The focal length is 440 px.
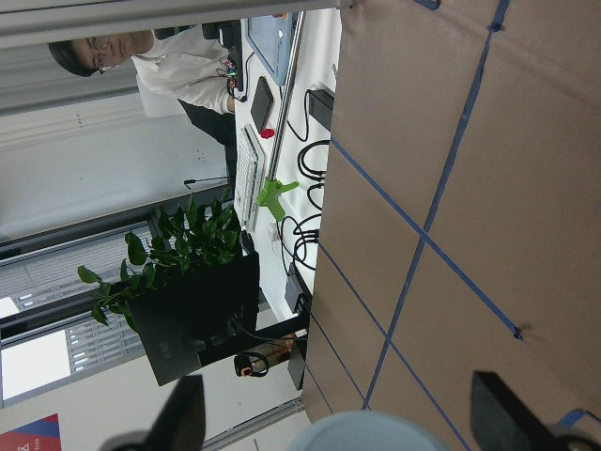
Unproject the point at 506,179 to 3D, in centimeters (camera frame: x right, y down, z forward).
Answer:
(19.2, -4.3, 41.1)

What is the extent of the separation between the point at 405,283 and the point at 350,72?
0.30 metres

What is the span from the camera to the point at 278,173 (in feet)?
3.80

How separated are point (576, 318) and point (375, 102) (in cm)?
33.4

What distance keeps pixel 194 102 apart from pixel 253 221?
0.54 m

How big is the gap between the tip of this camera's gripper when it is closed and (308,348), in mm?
1008

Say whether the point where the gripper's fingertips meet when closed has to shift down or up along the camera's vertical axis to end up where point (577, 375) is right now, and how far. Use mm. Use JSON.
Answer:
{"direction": "down", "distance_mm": 81}

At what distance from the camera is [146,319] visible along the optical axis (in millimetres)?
1021

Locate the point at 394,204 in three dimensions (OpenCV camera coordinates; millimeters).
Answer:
(125, -29, 590)

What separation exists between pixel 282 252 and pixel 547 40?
1019 millimetres

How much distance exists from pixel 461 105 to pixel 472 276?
189 millimetres

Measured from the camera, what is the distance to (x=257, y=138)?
48.73 inches

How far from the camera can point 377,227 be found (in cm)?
64.8

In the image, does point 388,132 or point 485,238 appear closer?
point 485,238

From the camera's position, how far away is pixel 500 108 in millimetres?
395

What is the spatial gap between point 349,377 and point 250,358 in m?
0.54

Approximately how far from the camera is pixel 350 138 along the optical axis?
0.64 meters

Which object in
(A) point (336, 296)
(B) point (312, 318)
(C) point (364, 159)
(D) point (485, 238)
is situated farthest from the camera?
(B) point (312, 318)

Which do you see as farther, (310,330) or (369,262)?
(310,330)

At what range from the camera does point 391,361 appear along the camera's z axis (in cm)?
73.5

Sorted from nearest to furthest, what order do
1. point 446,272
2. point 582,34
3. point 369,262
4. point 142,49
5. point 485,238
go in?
point 582,34 < point 485,238 < point 446,272 < point 369,262 < point 142,49

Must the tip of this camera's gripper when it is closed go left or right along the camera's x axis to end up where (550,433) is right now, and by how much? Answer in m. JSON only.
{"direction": "right", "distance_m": 0.051}

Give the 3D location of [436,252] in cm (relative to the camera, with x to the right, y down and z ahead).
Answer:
(16.5, 3.3, 53.9)

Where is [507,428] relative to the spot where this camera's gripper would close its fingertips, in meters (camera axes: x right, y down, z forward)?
(0.044, -0.002, -0.042)

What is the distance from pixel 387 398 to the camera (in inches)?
31.04

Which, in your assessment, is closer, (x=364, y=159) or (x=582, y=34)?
(x=582, y=34)

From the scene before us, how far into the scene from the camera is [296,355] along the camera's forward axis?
128.3cm
